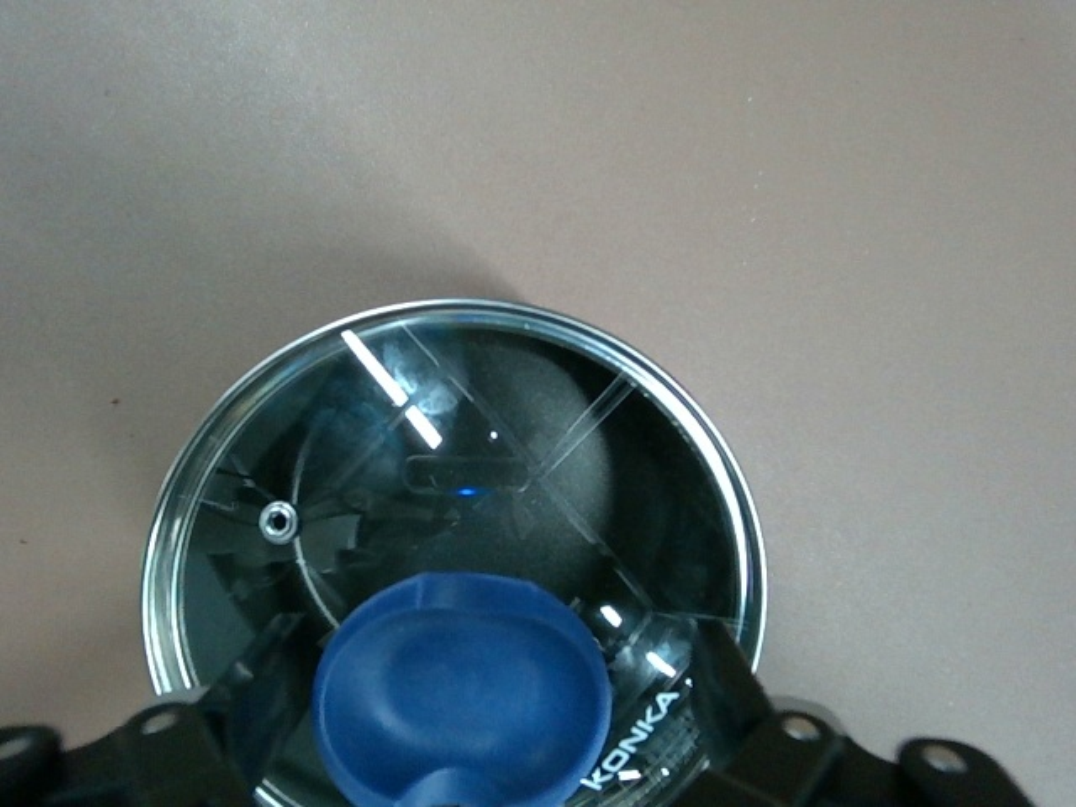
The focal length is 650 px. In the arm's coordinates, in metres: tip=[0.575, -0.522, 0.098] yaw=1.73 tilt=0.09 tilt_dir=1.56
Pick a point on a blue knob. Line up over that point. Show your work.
Blue knob: pixel (463, 690)
Spot straight below the gripper: (502, 657)
Offset right in the image ≈ -0.008 m
Offset up in the image ≈ 0.005 m (as if seen from straight overhead; perspective puts the point's pixel below the landing spot)
Image right, in the arm's axes = (cos(yaw), sin(yaw)) = (cos(1.73), sin(1.73)) = (-0.159, 0.987)
Image up, in the arm's axes = (-sin(yaw), cos(yaw)) = (-0.987, -0.159)
Move = offset right × image right + offset up × image up = -0.008 × (-0.159, 0.987) + 0.005 × (-0.987, -0.159) = (-0.004, -0.009) m
Goal = tip + move = (0.575, -0.522) + (-0.004, -0.009) = (0.571, -0.531) m
Length of the move = √((-0.004)² + (-0.009)²) = 0.010 m
Lined up before the move (within 0.02 m)? 0.010 < 0.02, so yes
